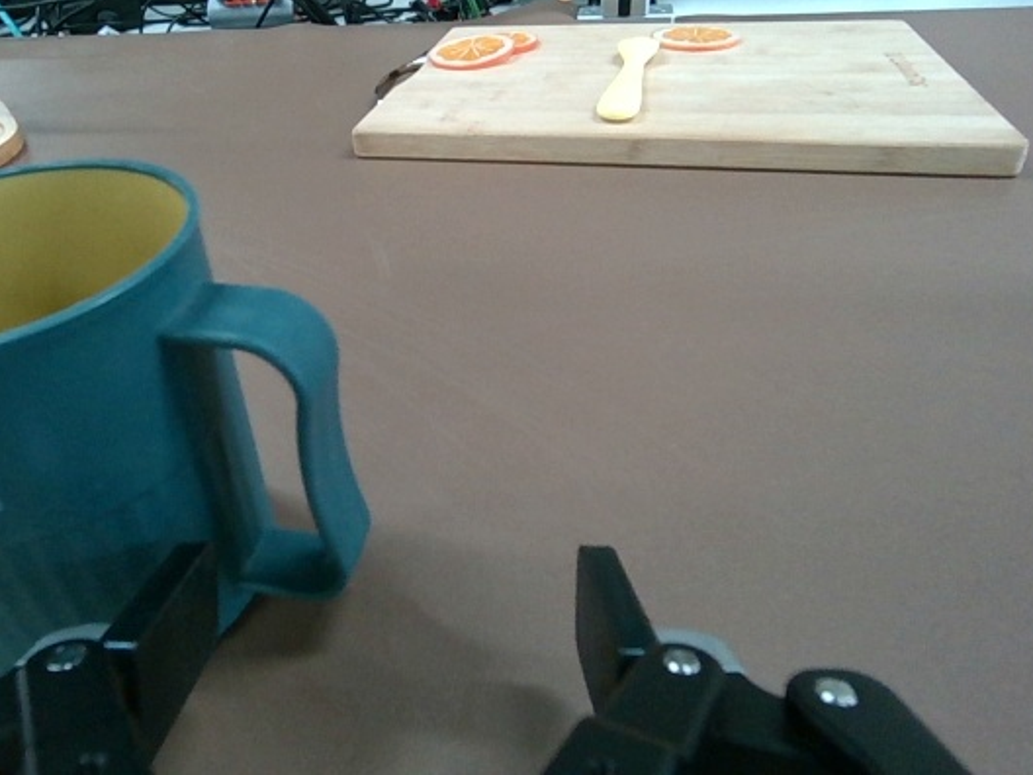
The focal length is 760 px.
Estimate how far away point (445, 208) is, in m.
0.37
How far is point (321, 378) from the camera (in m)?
0.14
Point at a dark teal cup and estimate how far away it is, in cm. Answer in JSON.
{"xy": [30, 413], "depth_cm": 12.3}
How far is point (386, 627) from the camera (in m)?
0.18
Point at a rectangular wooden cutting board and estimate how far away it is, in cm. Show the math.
Location: (812, 94)
Opposite edges: (403, 82), (982, 99)
Apparent size = √((982 - 403)² + (99 - 82)²) = 579 px
Physical size ≈ 32.4 cm
Depth = focal length · physical size / apparent size = 760 · 32.4 / 579 = 42.5 cm
